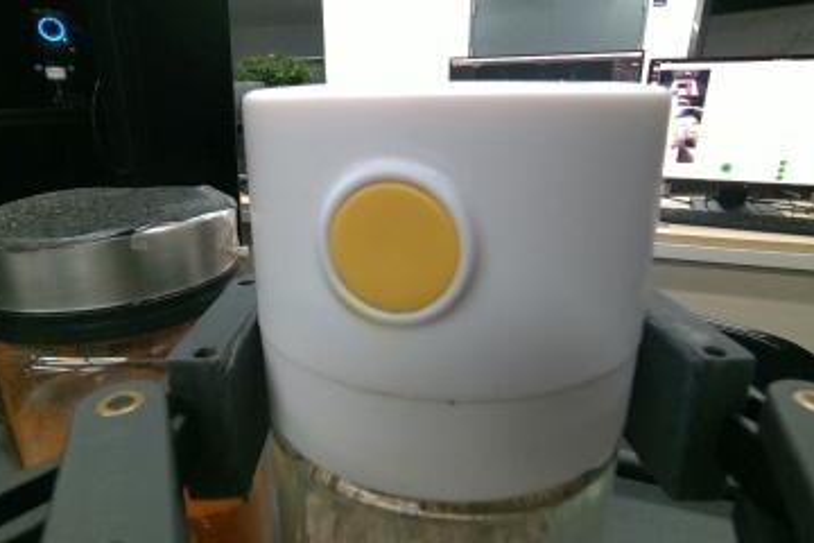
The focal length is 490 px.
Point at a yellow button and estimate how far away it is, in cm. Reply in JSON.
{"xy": [392, 231], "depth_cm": 5.8}
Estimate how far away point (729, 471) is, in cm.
7.1
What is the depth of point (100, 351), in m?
0.145
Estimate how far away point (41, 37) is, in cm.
117.1
